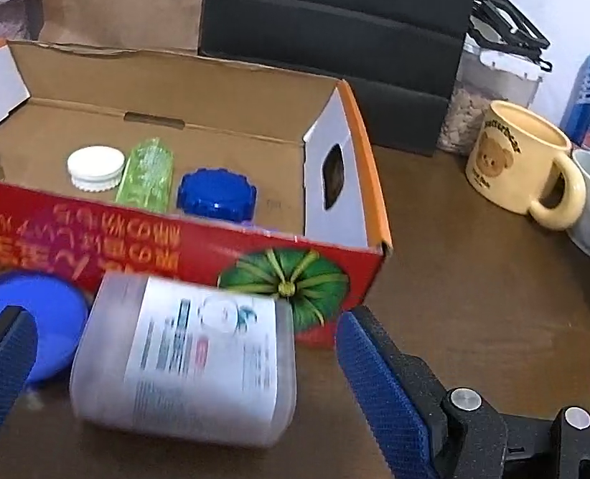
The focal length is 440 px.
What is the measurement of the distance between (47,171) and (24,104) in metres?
0.133

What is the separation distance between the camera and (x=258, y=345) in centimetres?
16.9

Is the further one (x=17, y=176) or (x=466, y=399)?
(x=17, y=176)

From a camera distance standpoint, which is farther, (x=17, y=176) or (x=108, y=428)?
(x=17, y=176)

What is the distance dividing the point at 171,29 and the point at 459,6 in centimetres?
29.0

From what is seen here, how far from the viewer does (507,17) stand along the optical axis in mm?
417

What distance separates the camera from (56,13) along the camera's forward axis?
0.403 metres

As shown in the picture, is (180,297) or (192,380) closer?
(192,380)

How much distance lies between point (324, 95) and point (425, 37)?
0.121 metres

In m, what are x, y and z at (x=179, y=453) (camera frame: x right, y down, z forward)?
(-0.043, 0.091, 0.165)

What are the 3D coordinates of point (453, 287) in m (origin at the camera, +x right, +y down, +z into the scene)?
(0.110, 0.034, 0.288)

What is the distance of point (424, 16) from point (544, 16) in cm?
24.0

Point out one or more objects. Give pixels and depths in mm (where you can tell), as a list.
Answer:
- blue lid (59, 324): 179 mm
- clear labelled jar (186, 363)
- yellow mug (516, 169): 368 mm

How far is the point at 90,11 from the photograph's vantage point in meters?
0.392

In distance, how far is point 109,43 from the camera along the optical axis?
15.97 inches

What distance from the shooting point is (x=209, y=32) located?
37.2cm

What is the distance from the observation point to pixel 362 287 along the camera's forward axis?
196mm

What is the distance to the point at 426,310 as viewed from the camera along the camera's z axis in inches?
10.45
